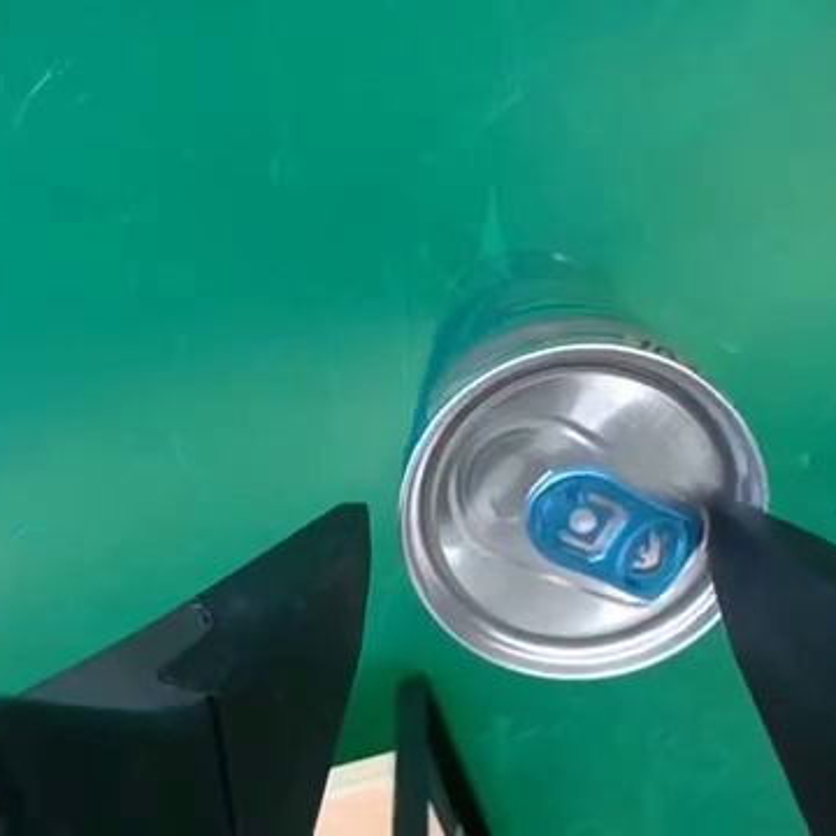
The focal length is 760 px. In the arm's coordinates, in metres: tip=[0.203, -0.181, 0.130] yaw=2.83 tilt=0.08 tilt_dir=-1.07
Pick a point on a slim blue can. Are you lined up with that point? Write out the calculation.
Slim blue can: at (579, 539)
Going straight down, the gripper lands at: (565, 545)
Error right in the image ~ 0.003 m
Error up in the image ~ 0.001 m
Image right, in the arm's axes = (cos(yaw), sin(yaw)) = (cos(2.83), sin(2.83)) = (-0.952, 0.307)
Image up, in the arm's axes = (-sin(yaw), cos(yaw)) = (-0.307, -0.952)
Move = error right * image right + error up * image up = 0.003 * (-0.952, 0.307) + 0.001 * (-0.307, -0.952) = (-0.003, 0.000) m
Target = tip + move = (0.203, -0.181) + (-0.003, 0.000) = (0.200, -0.181) m
Distance to move = sqrt((-0.003)**2 + 0.000**2) = 0.003 m
Lined up (within 0.02 m)? 0.003 < 0.02, so yes
